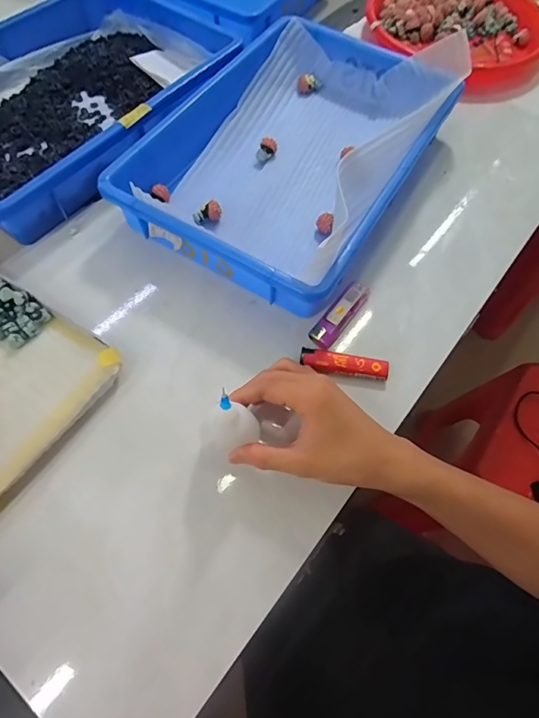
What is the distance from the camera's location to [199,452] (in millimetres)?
342

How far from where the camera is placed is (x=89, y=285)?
423 millimetres

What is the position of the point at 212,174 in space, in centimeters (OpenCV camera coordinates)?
(-6.6, -21.1, 49.1)

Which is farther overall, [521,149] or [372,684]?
[521,149]

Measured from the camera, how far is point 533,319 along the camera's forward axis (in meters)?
1.40

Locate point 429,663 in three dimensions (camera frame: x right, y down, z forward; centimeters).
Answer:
(15.7, 29.9, 41.9)

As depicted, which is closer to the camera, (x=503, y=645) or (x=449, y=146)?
(x=503, y=645)

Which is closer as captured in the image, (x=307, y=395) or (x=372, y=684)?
(x=307, y=395)

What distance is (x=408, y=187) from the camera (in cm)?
49.3

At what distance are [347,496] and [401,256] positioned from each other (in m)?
0.26

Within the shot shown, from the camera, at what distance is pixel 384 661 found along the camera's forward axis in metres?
0.43

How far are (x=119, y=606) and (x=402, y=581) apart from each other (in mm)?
300

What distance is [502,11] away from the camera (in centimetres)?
65.2

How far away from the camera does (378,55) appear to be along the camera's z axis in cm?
52.3

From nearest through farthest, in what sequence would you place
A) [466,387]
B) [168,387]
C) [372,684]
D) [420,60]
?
[168,387] → [372,684] → [420,60] → [466,387]

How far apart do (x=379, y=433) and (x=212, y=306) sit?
0.20 meters

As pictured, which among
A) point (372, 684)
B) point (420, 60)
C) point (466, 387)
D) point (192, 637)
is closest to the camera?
point (192, 637)

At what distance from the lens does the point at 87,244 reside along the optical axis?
438mm

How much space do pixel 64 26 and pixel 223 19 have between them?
0.21 m

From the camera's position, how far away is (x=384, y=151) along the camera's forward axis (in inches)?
18.46

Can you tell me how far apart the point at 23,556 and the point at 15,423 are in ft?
0.33

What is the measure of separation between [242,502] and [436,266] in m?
0.31

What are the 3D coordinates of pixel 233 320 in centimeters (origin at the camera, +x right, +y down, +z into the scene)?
(-3.4, -3.7, 40.9)
